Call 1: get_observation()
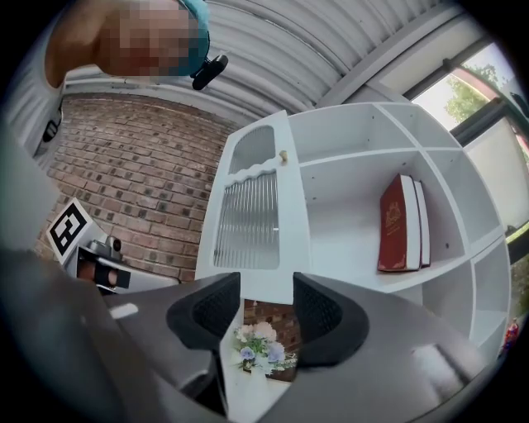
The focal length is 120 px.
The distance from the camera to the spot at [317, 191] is 42.8 cm.
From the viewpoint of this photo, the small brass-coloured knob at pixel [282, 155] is 30.5 cm away.
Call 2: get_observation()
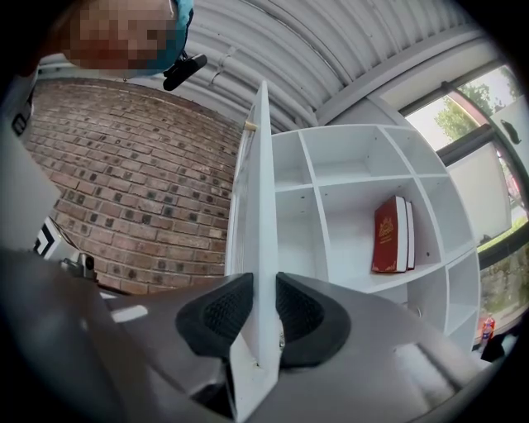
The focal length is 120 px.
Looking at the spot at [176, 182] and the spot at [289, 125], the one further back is the spot at [289, 125].
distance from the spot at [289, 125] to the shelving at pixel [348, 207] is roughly 96.7 cm
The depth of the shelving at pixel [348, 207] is 49.6 cm.
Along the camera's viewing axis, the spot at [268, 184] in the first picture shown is 32.4 cm out.
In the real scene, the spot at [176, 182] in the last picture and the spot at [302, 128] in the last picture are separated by 126.9 cm, point to point.
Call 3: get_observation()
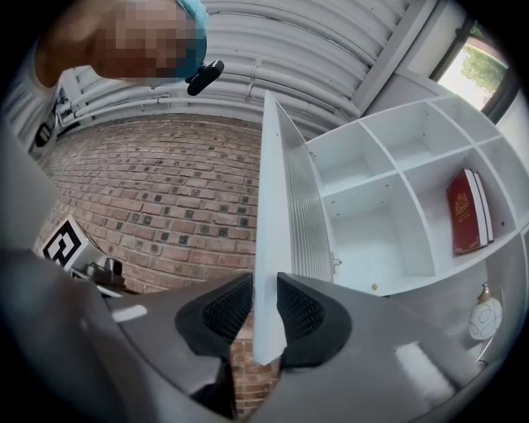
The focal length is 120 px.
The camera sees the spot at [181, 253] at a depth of 44.6 cm.
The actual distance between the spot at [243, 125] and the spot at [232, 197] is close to 75.8 cm.
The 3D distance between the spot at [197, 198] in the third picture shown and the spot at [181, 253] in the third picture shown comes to 27.0 cm.
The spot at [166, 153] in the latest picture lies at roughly 64.1 cm from the camera.
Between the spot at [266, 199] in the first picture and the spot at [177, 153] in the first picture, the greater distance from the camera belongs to the spot at [177, 153] in the first picture.
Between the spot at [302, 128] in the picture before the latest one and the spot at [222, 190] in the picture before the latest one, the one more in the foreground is the spot at [222, 190] in the picture before the latest one.
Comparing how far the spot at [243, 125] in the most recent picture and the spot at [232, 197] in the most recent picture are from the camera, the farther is the spot at [243, 125] in the most recent picture.
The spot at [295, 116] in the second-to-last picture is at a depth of 125.4 cm.
